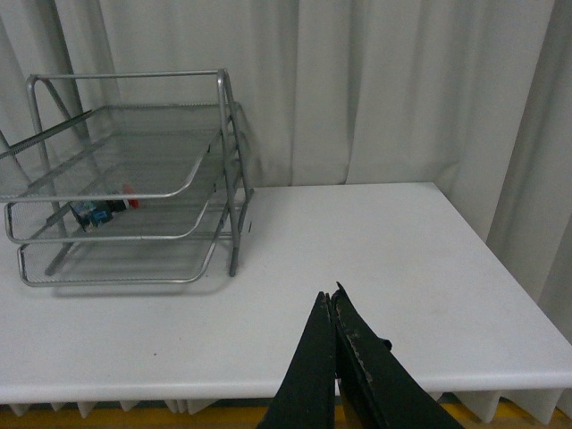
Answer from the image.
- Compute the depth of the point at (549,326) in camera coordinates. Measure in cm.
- 42.9 centimetres
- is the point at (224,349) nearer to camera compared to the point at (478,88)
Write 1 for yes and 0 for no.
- 1
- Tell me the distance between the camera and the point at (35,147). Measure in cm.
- 52.5 centimetres
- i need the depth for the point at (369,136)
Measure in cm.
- 71.0 centimetres
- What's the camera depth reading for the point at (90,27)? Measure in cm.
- 59.1 centimetres
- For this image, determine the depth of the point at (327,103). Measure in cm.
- 67.3 centimetres
